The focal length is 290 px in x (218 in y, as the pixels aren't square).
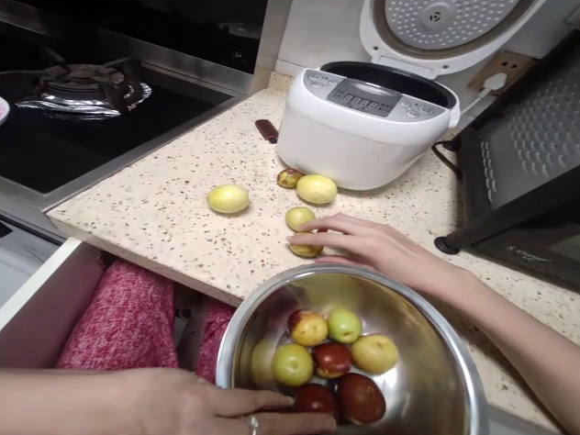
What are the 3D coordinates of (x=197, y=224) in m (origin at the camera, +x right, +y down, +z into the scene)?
(-0.114, 0.010, 0.354)

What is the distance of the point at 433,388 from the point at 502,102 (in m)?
0.601

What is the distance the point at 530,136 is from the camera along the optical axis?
1.314ft

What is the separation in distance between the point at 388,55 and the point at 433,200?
13.59 inches

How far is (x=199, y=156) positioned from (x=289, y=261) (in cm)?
25.7

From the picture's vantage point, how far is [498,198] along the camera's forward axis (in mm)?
398

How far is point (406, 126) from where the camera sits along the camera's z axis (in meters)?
0.314

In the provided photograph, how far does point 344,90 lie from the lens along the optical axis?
0.317 meters

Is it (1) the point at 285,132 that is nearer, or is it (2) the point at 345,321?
(2) the point at 345,321

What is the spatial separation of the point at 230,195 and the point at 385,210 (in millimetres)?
242

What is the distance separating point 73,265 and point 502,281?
56.0 centimetres

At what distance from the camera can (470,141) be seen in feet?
1.840

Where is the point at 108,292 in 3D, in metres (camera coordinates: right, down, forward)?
(-0.269, 0.145, 0.433)

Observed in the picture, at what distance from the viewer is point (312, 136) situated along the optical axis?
0.409 metres

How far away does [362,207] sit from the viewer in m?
0.443

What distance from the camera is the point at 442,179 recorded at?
0.546m

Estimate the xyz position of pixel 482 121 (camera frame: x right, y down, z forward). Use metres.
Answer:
(0.376, -0.251, 0.558)

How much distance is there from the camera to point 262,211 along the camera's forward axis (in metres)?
0.389

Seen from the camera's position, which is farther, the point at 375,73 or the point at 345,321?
the point at 375,73

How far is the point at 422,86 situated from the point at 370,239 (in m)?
0.369
